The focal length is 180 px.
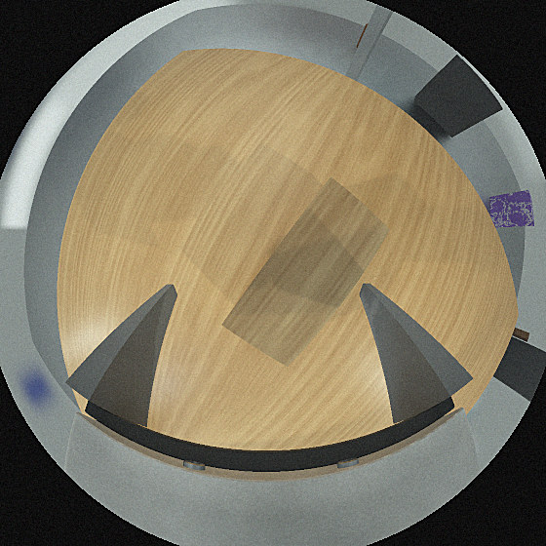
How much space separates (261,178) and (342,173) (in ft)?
0.197

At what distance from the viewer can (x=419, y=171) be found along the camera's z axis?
109 millimetres

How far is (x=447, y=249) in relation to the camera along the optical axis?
11.7cm

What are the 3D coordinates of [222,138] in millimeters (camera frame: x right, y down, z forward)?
(-39, -104, 108)

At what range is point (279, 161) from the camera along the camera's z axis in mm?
111

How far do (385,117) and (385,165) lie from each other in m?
0.065

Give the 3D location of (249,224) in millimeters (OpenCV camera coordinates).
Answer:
(-16, -32, 116)

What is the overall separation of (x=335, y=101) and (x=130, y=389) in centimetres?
23.7

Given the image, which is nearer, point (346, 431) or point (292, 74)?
point (292, 74)

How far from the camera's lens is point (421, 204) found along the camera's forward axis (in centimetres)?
11.3

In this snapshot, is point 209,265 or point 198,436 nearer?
point 209,265

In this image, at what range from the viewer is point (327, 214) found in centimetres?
8.1

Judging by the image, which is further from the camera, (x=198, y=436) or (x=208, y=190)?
(x=198, y=436)

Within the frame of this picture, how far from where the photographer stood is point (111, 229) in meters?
0.115

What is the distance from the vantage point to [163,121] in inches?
4.10

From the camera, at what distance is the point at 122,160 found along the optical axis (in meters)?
0.108

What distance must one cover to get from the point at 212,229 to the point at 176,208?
0.114ft
